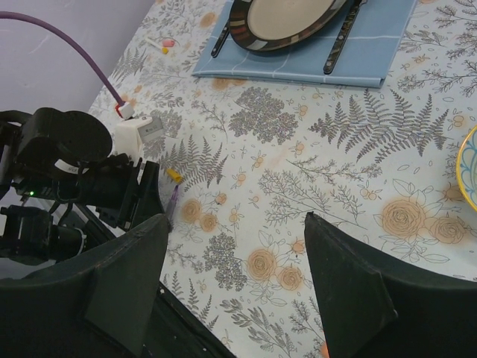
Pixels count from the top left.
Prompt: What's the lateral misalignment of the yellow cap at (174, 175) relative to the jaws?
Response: My estimate is 107 millimeters to the left.

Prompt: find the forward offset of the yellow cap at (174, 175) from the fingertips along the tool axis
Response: I'd say 242 millimeters.

